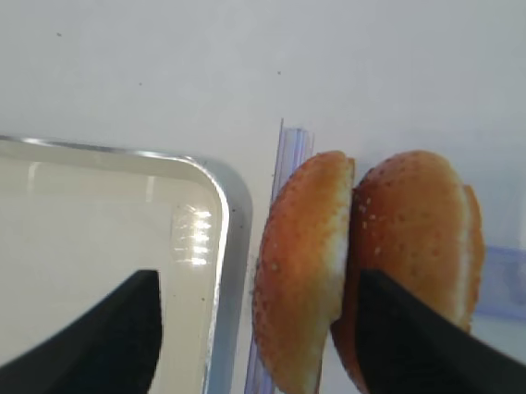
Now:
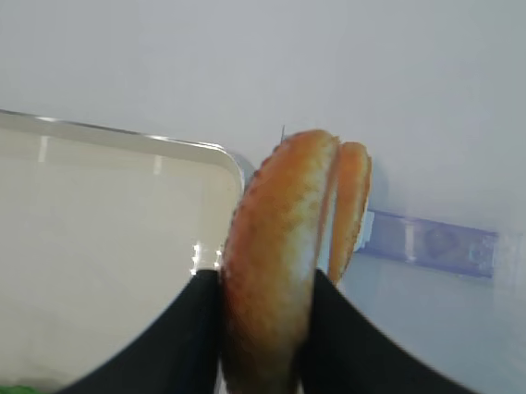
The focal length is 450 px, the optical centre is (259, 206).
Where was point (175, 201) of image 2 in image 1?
[130, 236]
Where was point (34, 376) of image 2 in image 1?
out of view
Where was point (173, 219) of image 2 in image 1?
[130, 263]
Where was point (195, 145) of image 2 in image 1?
[150, 156]
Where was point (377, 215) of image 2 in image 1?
hidden
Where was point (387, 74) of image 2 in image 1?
[439, 23]
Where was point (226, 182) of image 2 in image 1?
[204, 205]
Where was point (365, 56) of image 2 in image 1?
out of view
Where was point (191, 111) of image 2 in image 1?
[144, 99]
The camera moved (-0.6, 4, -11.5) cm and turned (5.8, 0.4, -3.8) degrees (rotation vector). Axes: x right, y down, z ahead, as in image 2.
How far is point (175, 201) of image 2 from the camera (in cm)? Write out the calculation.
In image 1: (130, 236)
Lens distortion: small
Without the rotation = (130, 236) rotated by (-5.8, -0.4, 3.8) degrees = (122, 273)
Disparity in y = 273 − 201 = 72 px
Pixels from centre = 273 − 206 = 67 px
Depth = (focal length × move down − pixels from centre × move ahead) ÷ disparity = (450 × 4 − 67 × (-11.5)) ÷ 72 = (1800 − (-770.5)) ÷ 72 = 2570.5 ÷ 72 = 35.7 cm
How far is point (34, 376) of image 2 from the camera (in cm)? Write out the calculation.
In image 1: out of view, so can't triangulate
Estimated depth ≈ 35.1 cm
